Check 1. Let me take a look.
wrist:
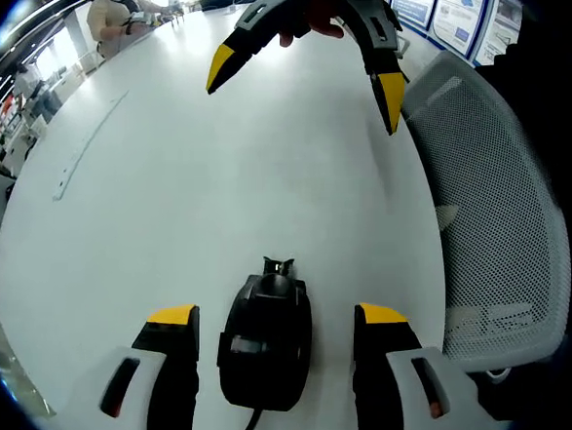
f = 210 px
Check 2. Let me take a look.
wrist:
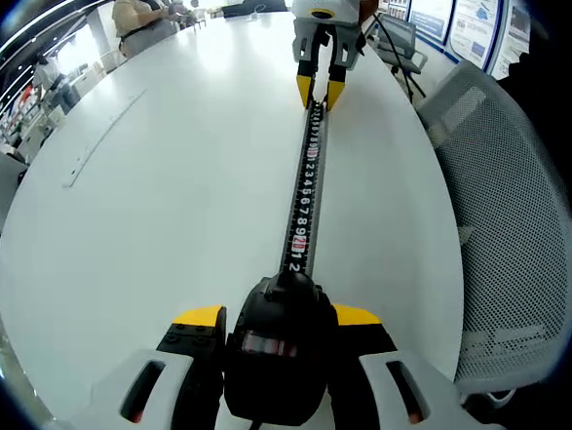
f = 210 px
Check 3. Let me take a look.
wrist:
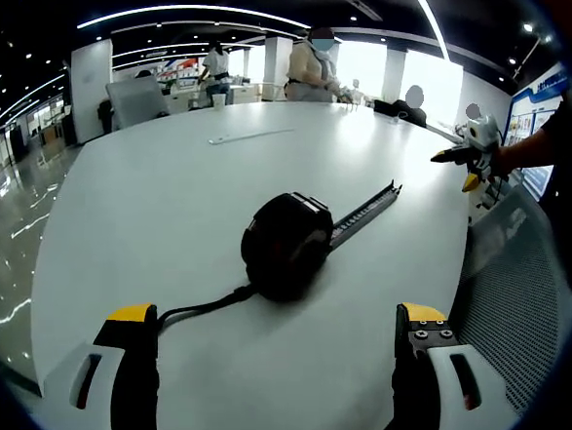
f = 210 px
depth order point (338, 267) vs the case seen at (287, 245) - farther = Point (338, 267).
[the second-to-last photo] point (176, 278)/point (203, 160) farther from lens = Point (203, 160).
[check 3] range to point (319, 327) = 170 mm.
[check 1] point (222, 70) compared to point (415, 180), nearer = Point (222, 70).
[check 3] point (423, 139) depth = 1011 mm.
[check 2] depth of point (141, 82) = 395 mm.
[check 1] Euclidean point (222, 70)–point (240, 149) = 105 mm.
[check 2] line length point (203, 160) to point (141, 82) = 479 mm.
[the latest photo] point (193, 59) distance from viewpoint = 4169 mm.
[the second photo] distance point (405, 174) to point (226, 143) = 222 mm.
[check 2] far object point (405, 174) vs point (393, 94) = Point (393, 94).
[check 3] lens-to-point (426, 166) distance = 585 mm.
